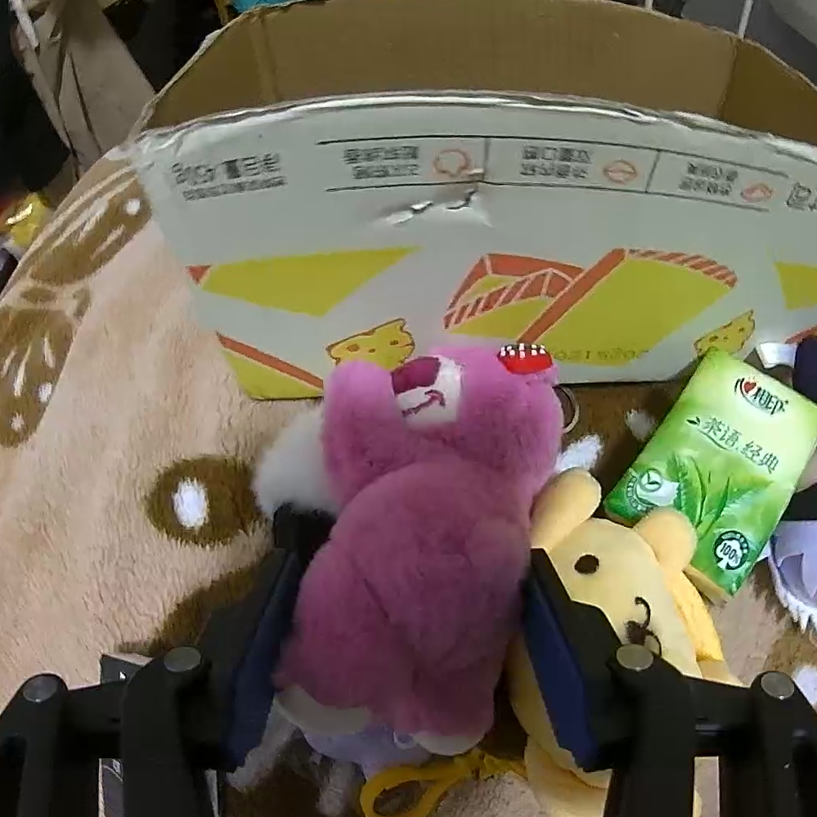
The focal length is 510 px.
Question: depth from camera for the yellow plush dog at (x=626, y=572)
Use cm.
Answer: 12.2 centimetres

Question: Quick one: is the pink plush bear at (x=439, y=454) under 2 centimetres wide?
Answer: no

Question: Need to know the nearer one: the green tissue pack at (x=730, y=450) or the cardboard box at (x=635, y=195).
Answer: the cardboard box

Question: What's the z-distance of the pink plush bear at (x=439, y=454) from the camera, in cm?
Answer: 11.9 centimetres

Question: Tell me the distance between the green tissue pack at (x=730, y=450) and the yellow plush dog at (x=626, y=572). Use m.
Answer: 0.056 metres

